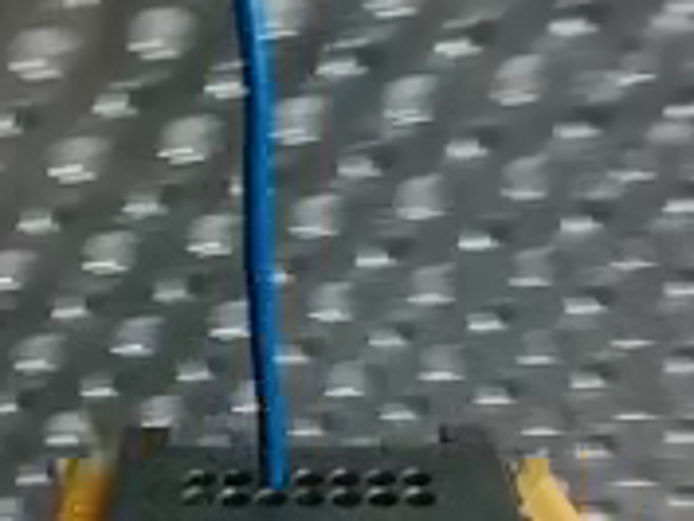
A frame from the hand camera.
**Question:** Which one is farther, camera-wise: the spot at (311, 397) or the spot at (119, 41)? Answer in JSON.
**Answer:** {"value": "spot at (311, 397)"}

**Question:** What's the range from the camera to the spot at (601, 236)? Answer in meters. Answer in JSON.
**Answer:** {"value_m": 0.23}

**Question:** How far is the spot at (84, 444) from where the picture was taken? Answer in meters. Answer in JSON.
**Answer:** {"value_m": 0.24}

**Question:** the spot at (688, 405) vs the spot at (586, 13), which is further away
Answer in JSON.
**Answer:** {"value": "spot at (688, 405)"}

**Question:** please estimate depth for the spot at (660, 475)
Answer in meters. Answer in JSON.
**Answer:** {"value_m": 0.27}

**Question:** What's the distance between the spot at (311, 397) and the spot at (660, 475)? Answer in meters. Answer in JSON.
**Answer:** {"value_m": 0.08}

